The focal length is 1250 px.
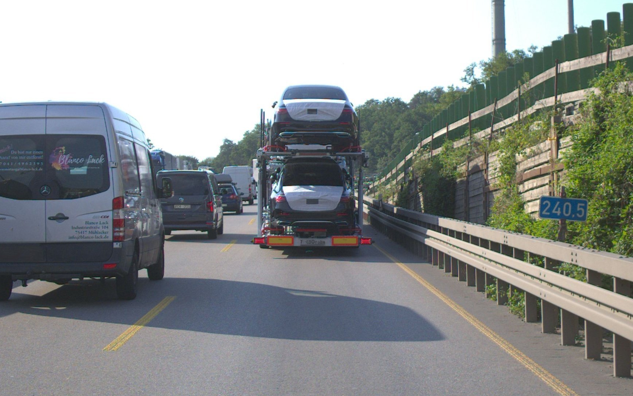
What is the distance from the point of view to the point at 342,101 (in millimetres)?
26027

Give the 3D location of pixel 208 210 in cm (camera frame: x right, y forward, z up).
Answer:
(-301, 3463, -34)

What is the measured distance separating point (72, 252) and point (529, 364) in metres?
6.52

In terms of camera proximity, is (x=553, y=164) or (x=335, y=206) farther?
(x=335, y=206)

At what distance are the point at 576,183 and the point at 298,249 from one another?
13.2 m

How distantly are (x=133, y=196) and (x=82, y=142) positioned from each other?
2905 millimetres

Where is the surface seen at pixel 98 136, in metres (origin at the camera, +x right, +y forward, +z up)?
(-2.64, 15.17, 0.75)

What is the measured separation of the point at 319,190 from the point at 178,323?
40.9ft

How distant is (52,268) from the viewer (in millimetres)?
15056

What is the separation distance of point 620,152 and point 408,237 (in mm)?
18009

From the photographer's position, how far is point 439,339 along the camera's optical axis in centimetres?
1257

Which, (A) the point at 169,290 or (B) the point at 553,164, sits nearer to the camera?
(A) the point at 169,290

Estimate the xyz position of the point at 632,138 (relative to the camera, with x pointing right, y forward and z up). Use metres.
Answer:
(3.75, 14.77, 0.69)

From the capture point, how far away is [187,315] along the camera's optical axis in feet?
48.2

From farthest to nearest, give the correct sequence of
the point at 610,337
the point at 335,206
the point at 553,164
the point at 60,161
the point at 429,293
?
1. the point at 335,206
2. the point at 553,164
3. the point at 429,293
4. the point at 60,161
5. the point at 610,337

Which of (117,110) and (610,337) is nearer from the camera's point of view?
(610,337)

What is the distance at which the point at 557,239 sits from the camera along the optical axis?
15409mm

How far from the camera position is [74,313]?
1503 cm

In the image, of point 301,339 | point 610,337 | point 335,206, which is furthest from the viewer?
point 335,206

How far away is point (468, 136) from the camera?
104ft

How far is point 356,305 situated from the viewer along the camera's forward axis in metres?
15.8

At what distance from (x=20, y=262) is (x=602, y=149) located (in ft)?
24.1

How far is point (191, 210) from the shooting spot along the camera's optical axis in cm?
3458
